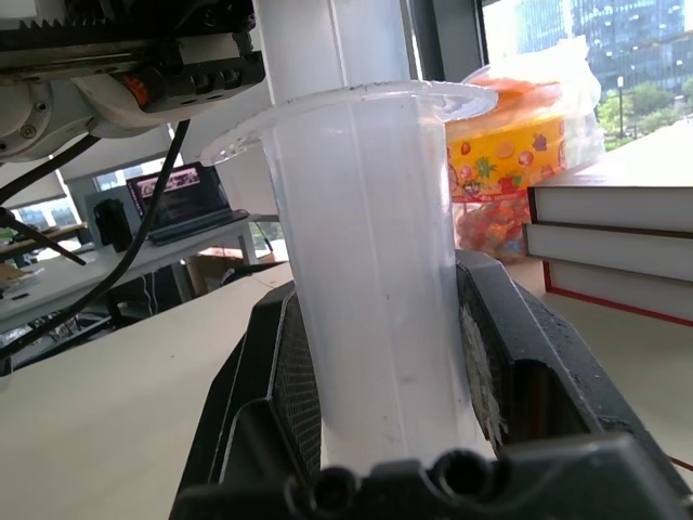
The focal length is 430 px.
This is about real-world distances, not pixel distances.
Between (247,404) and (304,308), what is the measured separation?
0.027 meters

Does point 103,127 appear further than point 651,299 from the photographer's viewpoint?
No

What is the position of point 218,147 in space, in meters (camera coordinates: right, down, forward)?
(-0.024, -0.022, 0.084)

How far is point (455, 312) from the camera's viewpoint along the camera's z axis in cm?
8.3

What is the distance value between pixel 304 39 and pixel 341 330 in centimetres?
5.3

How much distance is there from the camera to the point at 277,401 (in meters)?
0.063

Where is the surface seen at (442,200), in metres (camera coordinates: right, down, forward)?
(0.019, -0.011, 0.080)

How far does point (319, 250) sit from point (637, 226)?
0.986 ft

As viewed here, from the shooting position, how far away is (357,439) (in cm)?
8.6

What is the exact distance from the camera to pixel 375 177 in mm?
73

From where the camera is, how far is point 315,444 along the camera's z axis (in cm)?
7.7

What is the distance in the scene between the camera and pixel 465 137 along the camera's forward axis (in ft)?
1.347

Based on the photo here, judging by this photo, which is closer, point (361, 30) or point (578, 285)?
point (361, 30)

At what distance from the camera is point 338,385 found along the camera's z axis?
0.274 ft

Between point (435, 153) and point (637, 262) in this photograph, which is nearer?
point (435, 153)

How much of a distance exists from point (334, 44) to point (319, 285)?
4.3 cm

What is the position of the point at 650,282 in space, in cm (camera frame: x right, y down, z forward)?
(22.3, 1.6, 30.5)

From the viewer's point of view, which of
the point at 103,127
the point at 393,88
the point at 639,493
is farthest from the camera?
the point at 103,127

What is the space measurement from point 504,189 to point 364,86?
1.235 feet

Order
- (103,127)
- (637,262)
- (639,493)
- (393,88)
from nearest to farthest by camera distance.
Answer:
(639,493), (393,88), (103,127), (637,262)

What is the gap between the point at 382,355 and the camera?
79mm

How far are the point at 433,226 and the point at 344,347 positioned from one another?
0.028 metres

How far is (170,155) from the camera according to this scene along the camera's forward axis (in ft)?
0.785
